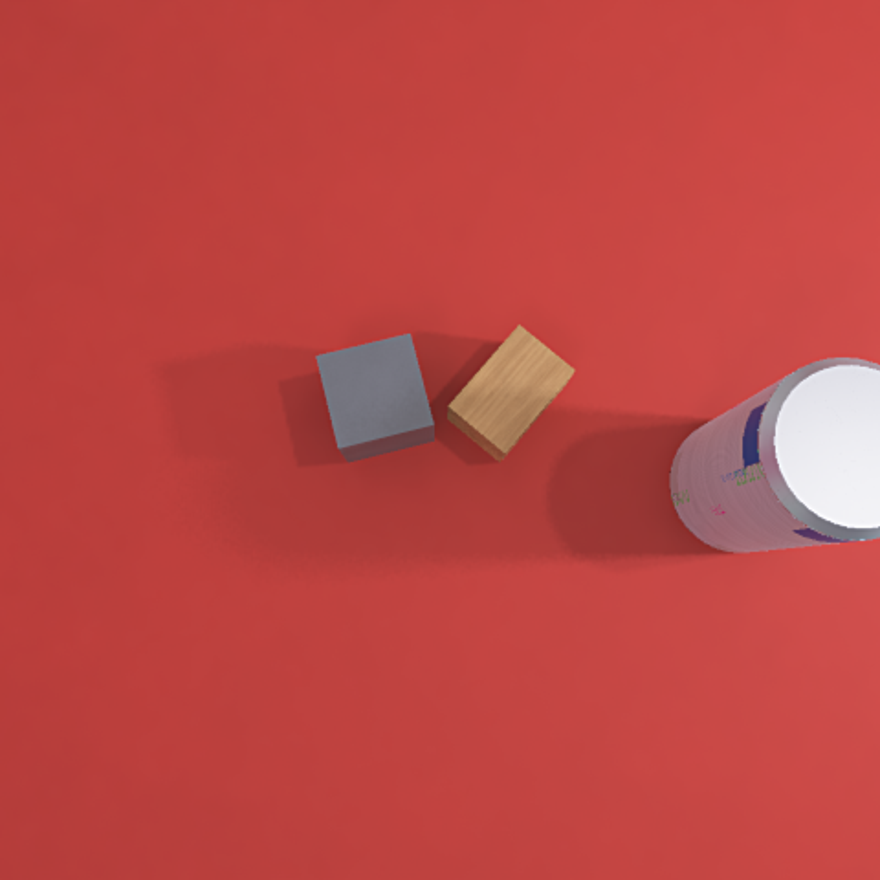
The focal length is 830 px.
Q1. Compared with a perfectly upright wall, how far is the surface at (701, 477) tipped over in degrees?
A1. 0

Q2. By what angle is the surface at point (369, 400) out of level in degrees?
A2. 0

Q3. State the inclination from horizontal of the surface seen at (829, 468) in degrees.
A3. 0

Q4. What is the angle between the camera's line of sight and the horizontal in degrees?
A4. 80

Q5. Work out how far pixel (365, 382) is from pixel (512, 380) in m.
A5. 0.068

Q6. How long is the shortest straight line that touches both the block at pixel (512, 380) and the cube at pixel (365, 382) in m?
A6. 0.009

